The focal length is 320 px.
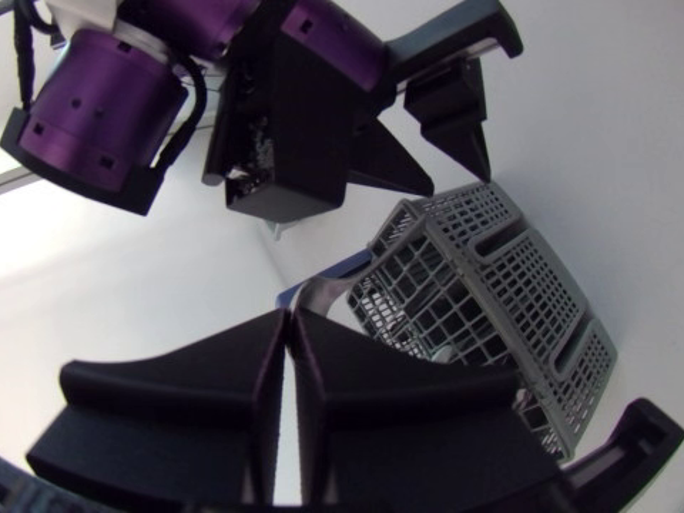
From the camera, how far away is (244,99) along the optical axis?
0.109 meters

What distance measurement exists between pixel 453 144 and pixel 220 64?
0.110m

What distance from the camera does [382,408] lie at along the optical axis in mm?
41

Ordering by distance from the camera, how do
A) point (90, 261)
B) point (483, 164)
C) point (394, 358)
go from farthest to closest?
point (90, 261), point (483, 164), point (394, 358)

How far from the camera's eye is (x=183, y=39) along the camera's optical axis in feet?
0.285

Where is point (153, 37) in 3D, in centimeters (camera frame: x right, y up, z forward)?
(-6.4, 7.8, 8.1)

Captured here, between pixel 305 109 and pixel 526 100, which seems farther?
pixel 526 100

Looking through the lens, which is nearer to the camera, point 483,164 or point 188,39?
point 188,39

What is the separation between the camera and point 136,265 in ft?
2.495

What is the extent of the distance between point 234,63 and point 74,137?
68mm

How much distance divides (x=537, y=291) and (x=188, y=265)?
0.824 m

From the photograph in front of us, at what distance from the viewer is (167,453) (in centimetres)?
3.1

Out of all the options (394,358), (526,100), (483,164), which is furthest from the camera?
(526,100)

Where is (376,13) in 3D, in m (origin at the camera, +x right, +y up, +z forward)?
(0.053, 0.274, 0.294)

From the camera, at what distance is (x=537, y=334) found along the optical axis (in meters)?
0.181

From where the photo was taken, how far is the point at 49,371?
50.9cm

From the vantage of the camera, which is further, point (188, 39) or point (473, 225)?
point (473, 225)

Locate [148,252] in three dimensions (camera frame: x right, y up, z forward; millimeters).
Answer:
(-542, 3, 798)

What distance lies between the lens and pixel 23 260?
63.1 cm

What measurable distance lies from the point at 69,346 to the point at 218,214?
1.972 feet

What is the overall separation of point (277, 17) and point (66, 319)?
892 millimetres

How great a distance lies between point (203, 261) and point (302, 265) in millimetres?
325

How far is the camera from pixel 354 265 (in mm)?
260
